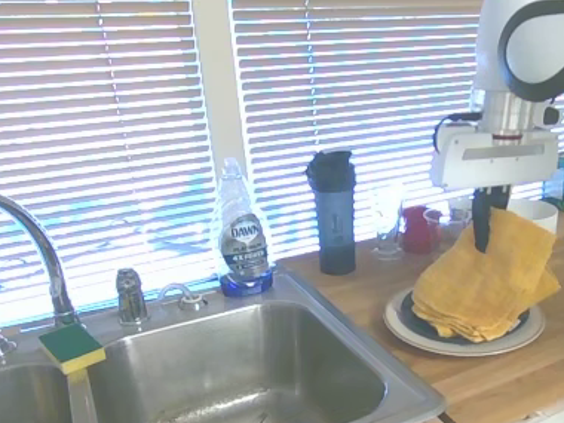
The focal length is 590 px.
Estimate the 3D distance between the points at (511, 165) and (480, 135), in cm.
7.3
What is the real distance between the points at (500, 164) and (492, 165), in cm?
1.5
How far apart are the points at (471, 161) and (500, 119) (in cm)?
6.3
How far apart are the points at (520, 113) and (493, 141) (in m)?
0.050
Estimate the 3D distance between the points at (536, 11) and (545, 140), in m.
0.237
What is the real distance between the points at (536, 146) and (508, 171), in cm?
5.7
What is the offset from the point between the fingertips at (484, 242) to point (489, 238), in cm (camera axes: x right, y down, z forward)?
0.3, -0.5, -1.5
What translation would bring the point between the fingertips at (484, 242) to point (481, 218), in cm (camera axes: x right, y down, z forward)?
-1.0, -3.2, -2.8
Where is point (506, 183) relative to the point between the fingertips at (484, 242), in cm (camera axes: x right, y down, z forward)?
2.3, -8.0, -3.9
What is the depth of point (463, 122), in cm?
76.0
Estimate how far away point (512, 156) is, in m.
0.799
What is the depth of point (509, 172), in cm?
80.7
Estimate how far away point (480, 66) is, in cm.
74.7
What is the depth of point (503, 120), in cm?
74.6
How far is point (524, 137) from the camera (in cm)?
79.4
